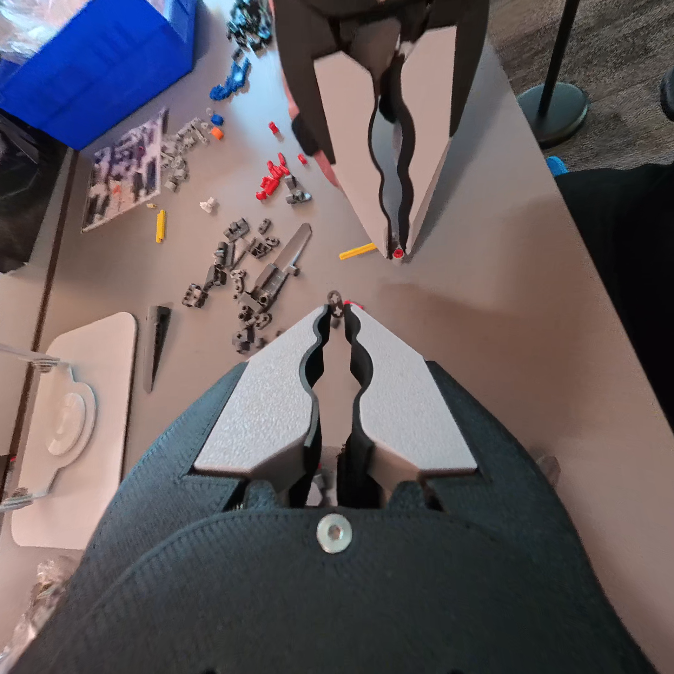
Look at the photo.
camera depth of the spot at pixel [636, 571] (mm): 125
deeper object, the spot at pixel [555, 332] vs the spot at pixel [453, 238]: spot at pixel [453, 238]
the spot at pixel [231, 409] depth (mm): 78
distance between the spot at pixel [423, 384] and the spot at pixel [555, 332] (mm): 121
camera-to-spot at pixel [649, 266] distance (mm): 240
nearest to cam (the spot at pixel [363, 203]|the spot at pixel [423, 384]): spot at pixel [423, 384]
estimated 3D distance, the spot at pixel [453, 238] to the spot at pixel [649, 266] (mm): 192
